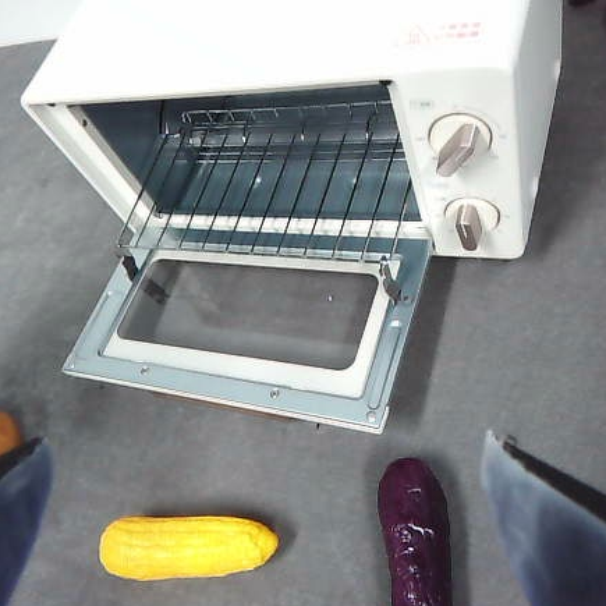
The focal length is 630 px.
<question>When the eggplant is spotted after the yellow corn cob during a straight side-to-side glance across the photo, toward which side, right or left, is the glance moving?</question>
<answer>Right</answer>
<question>If the robot grabbed at the view's centre and missed the eggplant, which way should the next attempt move, left or right?</question>
<answer>Right</answer>
